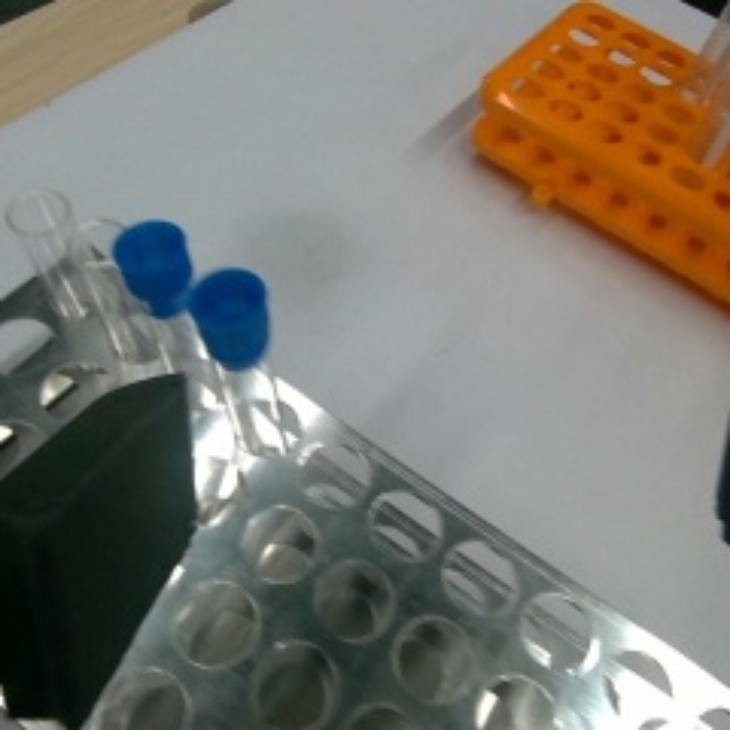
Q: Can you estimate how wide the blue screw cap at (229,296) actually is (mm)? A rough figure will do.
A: 15
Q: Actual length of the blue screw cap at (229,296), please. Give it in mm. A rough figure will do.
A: 22
